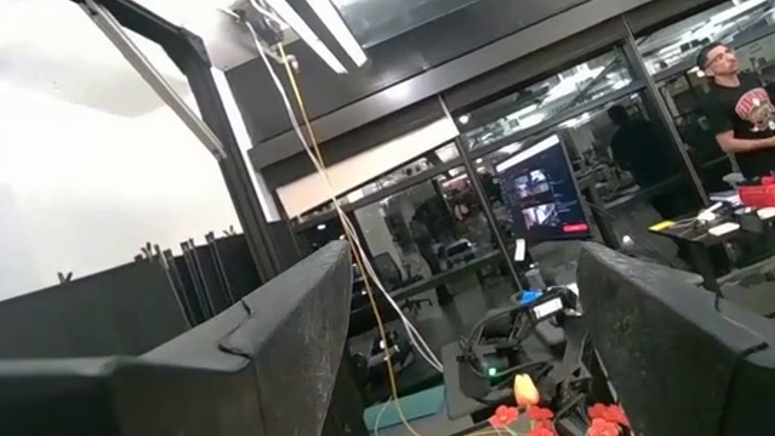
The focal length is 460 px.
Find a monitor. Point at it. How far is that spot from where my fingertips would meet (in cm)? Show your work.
Where the fingertips would meet: at (472, 257), depth ≈ 10.9 cm
Monitor: at (538, 183), depth ≈ 147.0 cm
Forward = object depth − fingertip depth = 147.0 − 10.9 = 136.1 cm
Right of the fingertips ≈ 34.0 cm
Down from the fingertips ≈ -0.1 cm
Straight-line distance = √(forward² + right² + down²) = √(136.1² + 34.0² + (-0.1)²) = 140.3 cm
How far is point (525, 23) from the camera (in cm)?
358.7
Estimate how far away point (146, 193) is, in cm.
297.3
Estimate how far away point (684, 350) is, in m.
0.07
